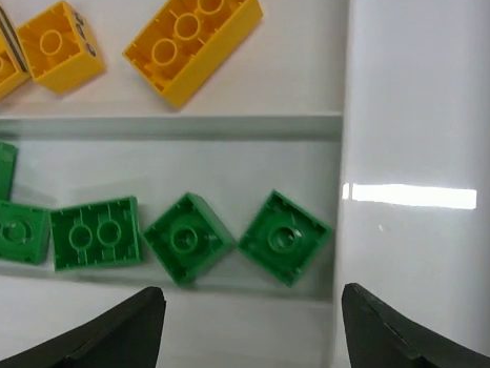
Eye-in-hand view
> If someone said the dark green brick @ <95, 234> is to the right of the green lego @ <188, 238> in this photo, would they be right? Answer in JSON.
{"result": "no"}
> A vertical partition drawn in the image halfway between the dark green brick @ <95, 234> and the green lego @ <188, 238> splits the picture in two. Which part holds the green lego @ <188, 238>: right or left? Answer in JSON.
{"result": "right"}
